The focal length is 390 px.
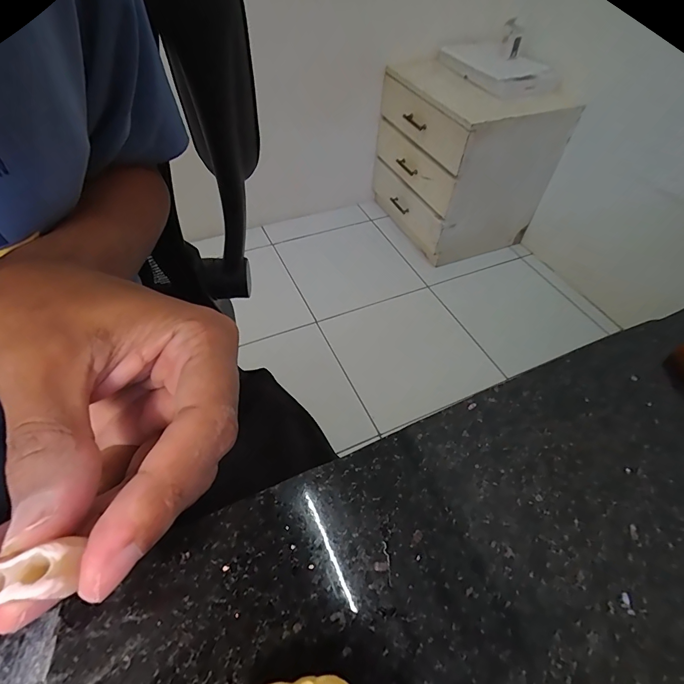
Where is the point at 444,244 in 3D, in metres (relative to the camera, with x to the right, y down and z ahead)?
(0.345, -0.326, 1.304)

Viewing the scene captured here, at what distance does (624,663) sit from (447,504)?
5.1 cm

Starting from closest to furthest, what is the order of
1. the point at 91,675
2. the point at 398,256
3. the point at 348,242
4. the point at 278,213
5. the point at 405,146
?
the point at 91,675, the point at 405,146, the point at 398,256, the point at 348,242, the point at 278,213

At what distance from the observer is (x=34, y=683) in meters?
0.087

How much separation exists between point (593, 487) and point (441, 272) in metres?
1.351

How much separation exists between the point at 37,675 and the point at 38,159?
0.203m

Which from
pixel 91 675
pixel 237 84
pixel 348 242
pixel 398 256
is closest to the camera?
pixel 91 675

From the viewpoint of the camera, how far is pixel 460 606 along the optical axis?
0.324ft

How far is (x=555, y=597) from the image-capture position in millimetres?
100

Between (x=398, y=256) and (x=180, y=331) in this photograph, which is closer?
(x=180, y=331)

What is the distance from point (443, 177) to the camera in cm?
119.9

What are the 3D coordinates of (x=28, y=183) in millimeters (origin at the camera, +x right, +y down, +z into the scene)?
(-150, -76, 186)

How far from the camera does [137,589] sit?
0.324ft

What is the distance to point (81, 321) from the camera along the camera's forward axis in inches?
4.90

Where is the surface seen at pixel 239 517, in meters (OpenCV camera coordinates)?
(-0.029, 0.050, 0.110)

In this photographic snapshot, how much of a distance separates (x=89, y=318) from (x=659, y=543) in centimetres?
18.4

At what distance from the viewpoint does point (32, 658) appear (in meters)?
0.090

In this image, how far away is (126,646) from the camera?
0.300ft

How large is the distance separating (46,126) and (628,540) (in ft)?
0.914

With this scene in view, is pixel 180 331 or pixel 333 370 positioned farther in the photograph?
pixel 333 370

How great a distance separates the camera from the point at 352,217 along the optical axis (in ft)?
5.358

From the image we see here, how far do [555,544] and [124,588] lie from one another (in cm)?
11.5

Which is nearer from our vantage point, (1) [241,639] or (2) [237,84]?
(1) [241,639]
